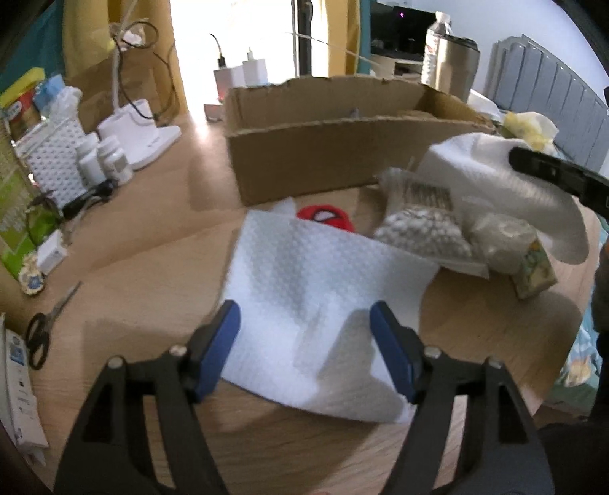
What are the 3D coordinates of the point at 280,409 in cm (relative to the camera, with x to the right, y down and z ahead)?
(-1.1, 8.3, 9.8)

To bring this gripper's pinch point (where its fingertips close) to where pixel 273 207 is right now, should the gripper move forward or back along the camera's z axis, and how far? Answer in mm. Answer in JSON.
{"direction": "forward", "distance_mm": 49}

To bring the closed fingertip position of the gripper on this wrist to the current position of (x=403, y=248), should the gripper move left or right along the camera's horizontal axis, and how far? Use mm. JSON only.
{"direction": "right", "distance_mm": 61}

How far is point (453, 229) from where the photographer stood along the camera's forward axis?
12.3 cm

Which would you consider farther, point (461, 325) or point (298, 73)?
point (298, 73)

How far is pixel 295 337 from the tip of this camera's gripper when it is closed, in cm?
1.9

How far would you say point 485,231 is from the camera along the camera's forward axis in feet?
0.368

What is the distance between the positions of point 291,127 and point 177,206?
5.06 inches

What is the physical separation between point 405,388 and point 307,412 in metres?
0.058

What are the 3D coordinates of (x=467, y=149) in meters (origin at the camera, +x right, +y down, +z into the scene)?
(0.126, -0.074, 0.135)

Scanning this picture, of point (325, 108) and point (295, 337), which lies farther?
point (325, 108)

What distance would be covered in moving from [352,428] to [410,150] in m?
0.194

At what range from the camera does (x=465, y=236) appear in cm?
12.4

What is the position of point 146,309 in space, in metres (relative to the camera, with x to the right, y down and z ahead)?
(-0.106, 0.043, 0.129)

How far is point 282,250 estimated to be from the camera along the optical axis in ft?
0.422

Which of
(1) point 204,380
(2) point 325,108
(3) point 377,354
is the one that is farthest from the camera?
(2) point 325,108

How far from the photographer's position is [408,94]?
234 mm

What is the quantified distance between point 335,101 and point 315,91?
0.090ft

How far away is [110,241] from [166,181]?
8.8 centimetres

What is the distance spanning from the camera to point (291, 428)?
91mm

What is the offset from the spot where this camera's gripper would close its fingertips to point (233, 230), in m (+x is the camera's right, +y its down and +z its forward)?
(-0.052, -0.047, 0.038)

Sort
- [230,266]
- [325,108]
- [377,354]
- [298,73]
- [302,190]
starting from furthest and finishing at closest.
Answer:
[298,73]
[325,108]
[302,190]
[230,266]
[377,354]

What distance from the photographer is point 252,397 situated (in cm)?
10.1

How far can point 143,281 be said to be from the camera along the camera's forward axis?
5.58 inches

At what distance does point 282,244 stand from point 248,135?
0.068 m

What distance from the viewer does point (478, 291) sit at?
0.429ft

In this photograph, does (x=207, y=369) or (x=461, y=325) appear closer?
(x=207, y=369)
